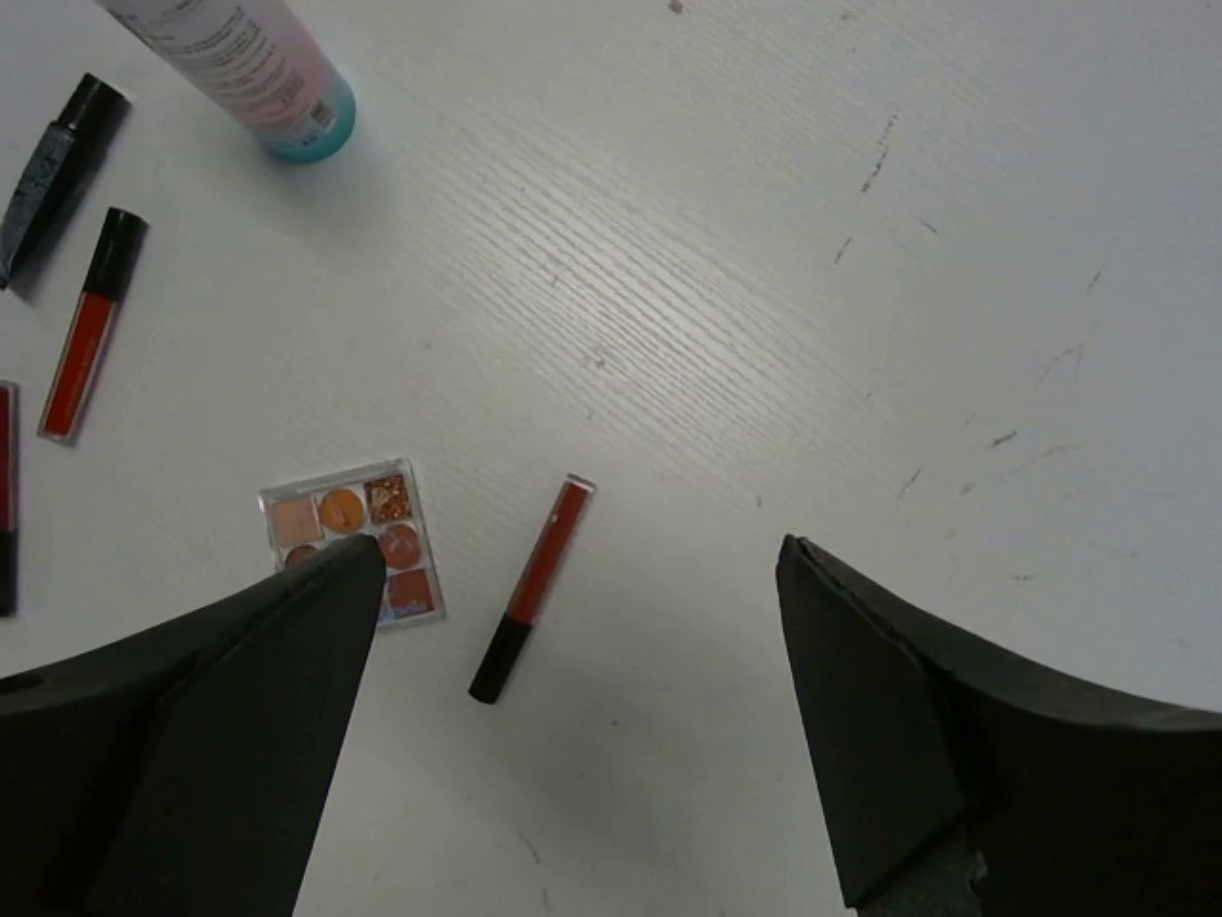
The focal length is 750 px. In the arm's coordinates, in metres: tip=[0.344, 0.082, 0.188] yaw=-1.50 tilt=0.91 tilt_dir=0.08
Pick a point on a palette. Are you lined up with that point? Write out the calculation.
Palette: at (312, 514)
Going straight down, the gripper lands at: (602, 516)
Gap right in the picture ≈ -0.127 m
Gap up in the picture ≈ -0.001 m
Picture right, in the arm's axes = (cos(yaw), sin(yaw)) = (cos(-1.50), sin(-1.50)) = (0.071, -0.997)
Picture up, in the arm's axes = (-sin(yaw), cos(yaw)) = (0.997, 0.071)
Move = gap right × picture right + gap up × picture up = -0.127 × (0.071, -0.997) + (-0.001) × (0.997, 0.071) = (-0.010, 0.127) m
New position = tip + move = (0.344, 0.082) + (-0.010, 0.127) = (0.334, 0.209) m
Distance to move = √((-0.010)² + 0.127²) = 0.127 m
Lined up (within 0.02 m)? 0.127 ≥ 0.02, so no
